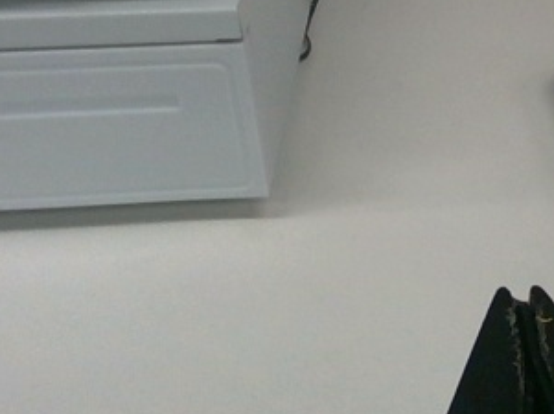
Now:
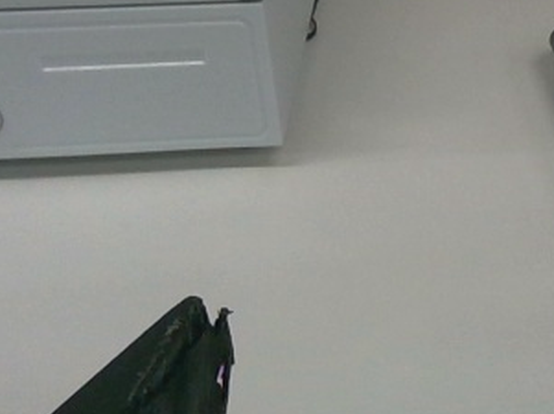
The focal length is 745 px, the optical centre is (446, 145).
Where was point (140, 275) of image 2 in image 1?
[104, 358]
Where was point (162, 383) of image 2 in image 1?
on the gripper
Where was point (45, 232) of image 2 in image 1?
out of view
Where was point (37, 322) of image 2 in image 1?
out of view
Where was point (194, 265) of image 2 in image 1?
[165, 346]
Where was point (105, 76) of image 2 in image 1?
[67, 124]
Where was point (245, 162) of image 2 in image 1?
[228, 213]
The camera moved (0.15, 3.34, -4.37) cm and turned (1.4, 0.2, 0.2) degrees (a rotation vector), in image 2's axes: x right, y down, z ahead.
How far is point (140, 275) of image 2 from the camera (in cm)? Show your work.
Same point in image 1: (104, 358)
Lens distortion: small
With the camera's turn undone = (104, 358) rotated by (-1.4, -0.2, -0.2) degrees = (99, 379)
Disparity in y = 379 − 275 = 104 px
Pixels from centre = 379 − 145 = 234 px
Depth = (focal length × move down − pixels from centre × move ahead) ÷ disparity = (745 × 3.34 − 234 × (-4.37)) ÷ 104 = (2488.3 − (-1022.58)) ÷ 104 = 3510.88 ÷ 104 = 33.8 cm
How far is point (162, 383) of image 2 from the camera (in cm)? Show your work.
Same point in image 1: it moves with the camera, so can't triangulate
Depth ≈ 8.3 cm
